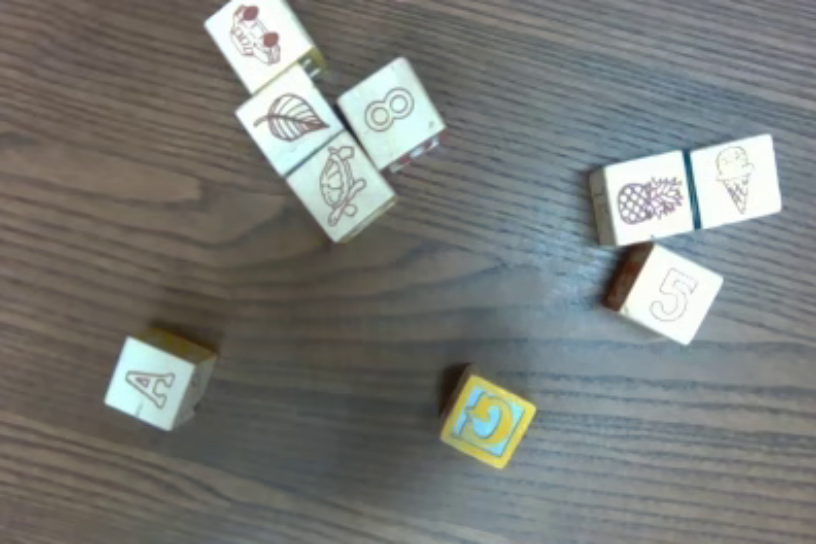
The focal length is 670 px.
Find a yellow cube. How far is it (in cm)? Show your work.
Location: (491, 413)
Edge pixels: (449, 401), (520, 439)
Apparent size = √((520 − 449)² + (439 − 401)²) = 81 px
Actual size ≈ 3.2 cm
Depth = focal length × actual size / apparent size = 670 × 3.2 / 81 = 26.5 cm
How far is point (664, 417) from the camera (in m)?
0.294
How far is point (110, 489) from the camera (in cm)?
30.7
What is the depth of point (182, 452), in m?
0.303
